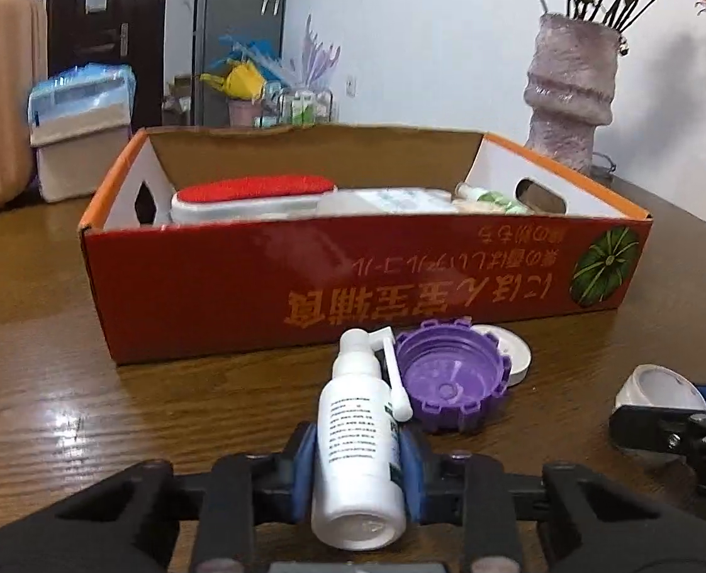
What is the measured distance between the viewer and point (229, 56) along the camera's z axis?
100.57 inches

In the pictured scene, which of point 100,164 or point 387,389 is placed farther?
point 100,164

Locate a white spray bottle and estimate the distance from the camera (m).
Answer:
[358, 446], 0.134 m

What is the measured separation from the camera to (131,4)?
349.9cm

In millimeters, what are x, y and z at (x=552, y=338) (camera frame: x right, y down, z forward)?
(116, 29, 257)

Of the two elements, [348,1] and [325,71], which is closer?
[348,1]

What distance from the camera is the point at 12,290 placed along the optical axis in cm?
25.5

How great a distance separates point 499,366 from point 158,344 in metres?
0.152

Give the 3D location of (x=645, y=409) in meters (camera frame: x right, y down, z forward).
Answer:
(0.120, 0.049, 0.161)

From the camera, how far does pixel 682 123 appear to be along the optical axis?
600 millimetres

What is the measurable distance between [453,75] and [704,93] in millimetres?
772

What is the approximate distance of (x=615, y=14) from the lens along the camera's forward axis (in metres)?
0.497

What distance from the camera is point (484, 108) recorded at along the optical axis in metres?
1.117

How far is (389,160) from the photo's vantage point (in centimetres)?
42.8

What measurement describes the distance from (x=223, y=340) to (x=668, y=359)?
26.3 centimetres

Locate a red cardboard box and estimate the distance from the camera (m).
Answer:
(362,283), 0.217 m

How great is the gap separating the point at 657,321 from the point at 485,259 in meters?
0.164

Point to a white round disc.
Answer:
(513, 354)

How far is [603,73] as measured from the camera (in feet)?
1.758

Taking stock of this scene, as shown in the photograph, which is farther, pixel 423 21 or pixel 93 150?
pixel 423 21

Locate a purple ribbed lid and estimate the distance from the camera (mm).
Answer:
(450, 380), 192 mm
